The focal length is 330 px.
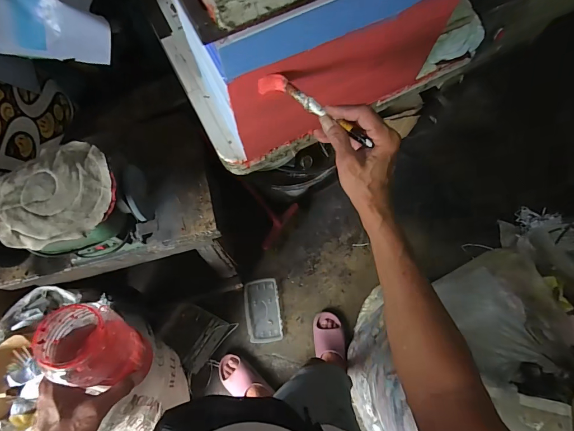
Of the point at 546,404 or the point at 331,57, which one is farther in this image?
the point at 546,404

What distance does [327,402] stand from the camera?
0.546 meters

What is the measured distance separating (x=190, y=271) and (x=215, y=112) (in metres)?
0.887

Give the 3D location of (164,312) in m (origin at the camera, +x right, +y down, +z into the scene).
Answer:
(-0.490, 0.387, 1.319)

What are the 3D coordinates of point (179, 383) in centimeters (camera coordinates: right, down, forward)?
(-37.7, 58.7, 115.3)

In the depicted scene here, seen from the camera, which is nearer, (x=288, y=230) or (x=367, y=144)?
(x=367, y=144)

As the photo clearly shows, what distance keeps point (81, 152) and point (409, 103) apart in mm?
1069

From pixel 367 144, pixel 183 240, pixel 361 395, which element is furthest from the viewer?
pixel 361 395

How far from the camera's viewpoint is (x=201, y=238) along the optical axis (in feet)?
2.504

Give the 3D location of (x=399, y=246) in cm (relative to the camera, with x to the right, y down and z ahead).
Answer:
(13.0, 3.6, 37.9)

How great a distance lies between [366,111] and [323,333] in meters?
1.104

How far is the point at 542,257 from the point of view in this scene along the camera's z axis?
2.698ft

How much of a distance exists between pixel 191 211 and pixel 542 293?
82.6cm

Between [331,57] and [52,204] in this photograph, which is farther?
[52,204]

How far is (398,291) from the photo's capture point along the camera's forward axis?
0.382 m

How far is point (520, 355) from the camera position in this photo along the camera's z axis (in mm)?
727

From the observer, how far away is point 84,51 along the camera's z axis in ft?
2.032

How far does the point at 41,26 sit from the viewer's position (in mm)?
565

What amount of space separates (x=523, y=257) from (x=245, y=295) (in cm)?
97.4

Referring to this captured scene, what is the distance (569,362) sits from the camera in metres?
0.689

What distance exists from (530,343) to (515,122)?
106.2 centimetres

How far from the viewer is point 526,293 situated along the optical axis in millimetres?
776

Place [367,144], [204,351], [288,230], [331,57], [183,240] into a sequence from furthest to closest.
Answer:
[288,230] → [204,351] → [183,240] → [331,57] → [367,144]
